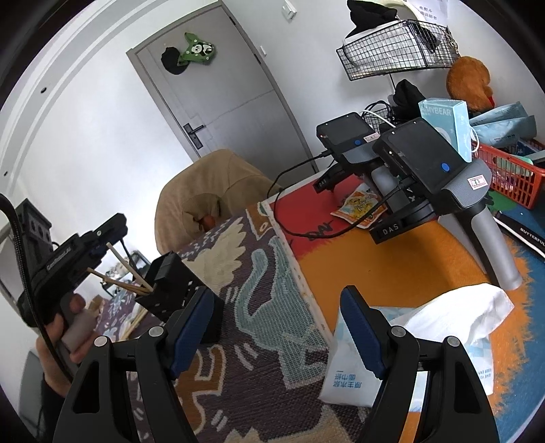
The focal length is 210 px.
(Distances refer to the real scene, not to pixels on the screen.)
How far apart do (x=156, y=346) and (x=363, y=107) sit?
87.7 cm

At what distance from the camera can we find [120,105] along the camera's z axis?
43.65 inches

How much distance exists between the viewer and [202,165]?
0.674 metres

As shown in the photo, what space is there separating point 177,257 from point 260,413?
8.17 inches

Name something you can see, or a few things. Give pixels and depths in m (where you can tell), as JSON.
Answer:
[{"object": "black clamp", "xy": [392, 232], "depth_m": 0.205}, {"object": "light-blue box", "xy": [445, 128]}]

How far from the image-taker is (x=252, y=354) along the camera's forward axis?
22.6 cm

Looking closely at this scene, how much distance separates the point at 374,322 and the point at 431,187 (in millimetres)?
153

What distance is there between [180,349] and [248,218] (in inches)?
17.06

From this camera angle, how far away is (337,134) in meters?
0.307

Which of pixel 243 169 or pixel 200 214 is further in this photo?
pixel 200 214

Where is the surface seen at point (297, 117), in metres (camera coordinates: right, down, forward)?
(0.168, -0.912, 1.454)

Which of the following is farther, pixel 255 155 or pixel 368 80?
pixel 255 155

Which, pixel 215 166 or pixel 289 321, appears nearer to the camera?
pixel 289 321

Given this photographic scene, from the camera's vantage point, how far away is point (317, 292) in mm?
259

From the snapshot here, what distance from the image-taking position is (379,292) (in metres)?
0.216

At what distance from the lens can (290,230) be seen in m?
0.388

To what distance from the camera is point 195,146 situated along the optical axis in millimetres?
1481

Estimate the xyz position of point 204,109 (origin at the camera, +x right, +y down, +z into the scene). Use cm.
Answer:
(-55.6, -97.1, 134.9)
